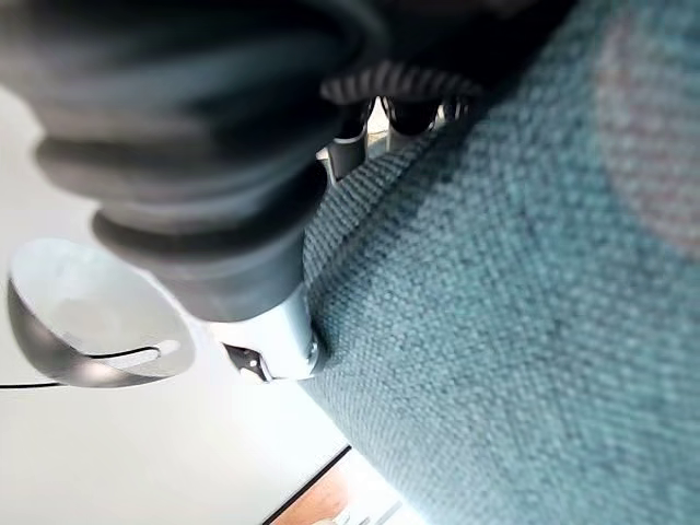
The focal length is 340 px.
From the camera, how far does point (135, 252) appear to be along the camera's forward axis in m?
0.066

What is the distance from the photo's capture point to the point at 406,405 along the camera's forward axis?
0.133 meters

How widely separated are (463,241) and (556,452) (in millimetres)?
67

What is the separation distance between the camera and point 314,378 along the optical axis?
0.159 meters

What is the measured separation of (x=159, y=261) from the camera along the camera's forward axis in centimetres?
6.6

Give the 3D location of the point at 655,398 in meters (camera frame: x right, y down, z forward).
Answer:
(0.072, 0.026, 0.077)

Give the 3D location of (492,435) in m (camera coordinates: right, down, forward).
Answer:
(0.052, 0.050, 0.113)

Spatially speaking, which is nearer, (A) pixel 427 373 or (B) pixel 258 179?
(B) pixel 258 179

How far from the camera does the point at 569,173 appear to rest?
7.2cm

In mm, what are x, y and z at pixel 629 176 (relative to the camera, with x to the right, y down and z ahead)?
(57, -20, 67)

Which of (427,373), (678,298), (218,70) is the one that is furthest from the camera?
(427,373)

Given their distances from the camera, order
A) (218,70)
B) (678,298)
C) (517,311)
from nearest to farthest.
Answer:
(218,70)
(678,298)
(517,311)

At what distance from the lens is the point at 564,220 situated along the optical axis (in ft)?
0.248

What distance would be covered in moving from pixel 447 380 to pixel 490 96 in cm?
8.3

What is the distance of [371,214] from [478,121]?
0.137 feet

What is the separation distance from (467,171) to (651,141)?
33mm

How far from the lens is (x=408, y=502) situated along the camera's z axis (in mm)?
175

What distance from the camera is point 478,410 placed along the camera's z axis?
0.365 feet

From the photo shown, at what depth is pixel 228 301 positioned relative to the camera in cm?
8.1

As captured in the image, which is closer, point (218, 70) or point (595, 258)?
point (218, 70)

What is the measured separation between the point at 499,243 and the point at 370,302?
0.159ft

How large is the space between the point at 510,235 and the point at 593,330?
29 millimetres

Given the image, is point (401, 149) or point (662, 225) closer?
point (662, 225)
